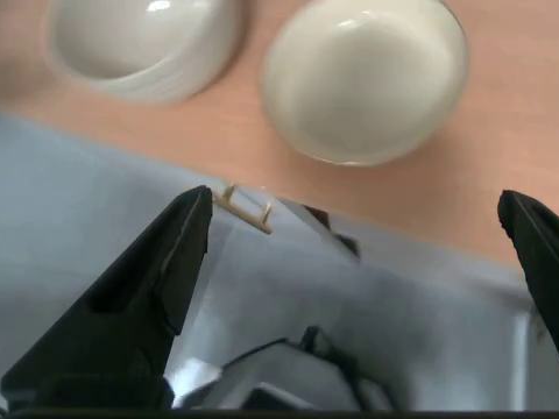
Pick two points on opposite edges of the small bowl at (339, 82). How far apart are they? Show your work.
Real size ≈ 13.7 cm
Opposite edges: (261, 82), (465, 82)
Size in the image = 465 − 261 = 204 px
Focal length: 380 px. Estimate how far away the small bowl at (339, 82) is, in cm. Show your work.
Depth = focal length × real size / size in the image = 380 × 13.7 / 204 = 25.5 cm
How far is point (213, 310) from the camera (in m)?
1.111
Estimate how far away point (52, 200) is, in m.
0.586
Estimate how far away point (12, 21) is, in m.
0.422
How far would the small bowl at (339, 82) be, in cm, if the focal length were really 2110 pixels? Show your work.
Depth = focal length × real size / size in the image = 2110 × 13.7 / 204 = 141.7 cm
